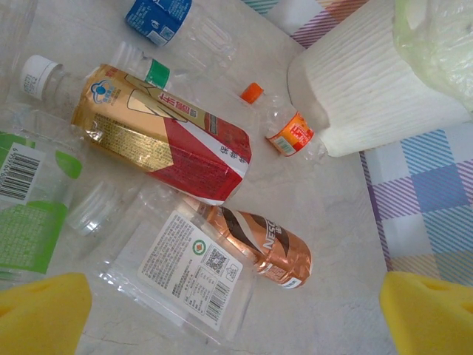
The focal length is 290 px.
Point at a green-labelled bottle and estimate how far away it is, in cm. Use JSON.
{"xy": [29, 214], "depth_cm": 16.0}
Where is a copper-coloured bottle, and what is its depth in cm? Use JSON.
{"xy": [262, 244], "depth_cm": 28.6}
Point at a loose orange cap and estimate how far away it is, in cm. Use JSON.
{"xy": [252, 92], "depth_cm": 39.8}
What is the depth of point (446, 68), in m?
0.359
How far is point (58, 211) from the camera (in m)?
0.173
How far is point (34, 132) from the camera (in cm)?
17.4
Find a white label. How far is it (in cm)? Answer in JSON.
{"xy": [188, 270], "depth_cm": 22.7}
